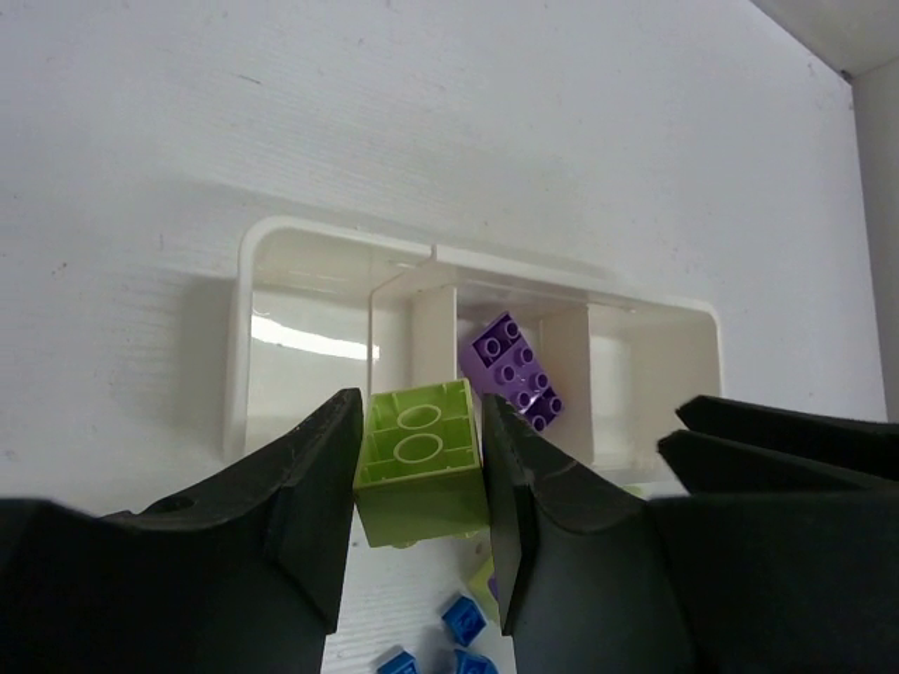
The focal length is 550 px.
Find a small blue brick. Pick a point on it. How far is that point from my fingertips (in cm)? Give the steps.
Where the fingertips would meet: at (430, 404), depth ≈ 14.9 cm
Small blue brick: at (464, 618), depth ≈ 26.5 cm
Forward = object depth − fingertip depth = 26.5 − 14.9 = 11.6 cm
Right of the fingertips ≈ 1.2 cm
Down from the fingertips ≈ 11.7 cm
Distance = √(forward² + right² + down²) = √(11.6² + 1.2² + 11.7²) = 16.5 cm
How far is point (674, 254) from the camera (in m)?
0.410
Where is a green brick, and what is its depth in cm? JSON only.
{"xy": [419, 480], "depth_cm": 12.9}
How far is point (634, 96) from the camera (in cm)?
40.5
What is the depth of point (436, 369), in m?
0.248
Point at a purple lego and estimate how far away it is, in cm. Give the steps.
Location: (497, 361)
Edge pixels: (480, 334), (543, 428)
Size in pixels = √((543 − 480)² + (428 − 334)²) = 113 px
Physical size ≈ 6.0 cm
Depth = focal length × physical size / size in pixels = 550 × 6.0 / 113 = 29.2 cm
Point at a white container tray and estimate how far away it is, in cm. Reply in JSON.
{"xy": [339, 308], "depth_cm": 25.3}
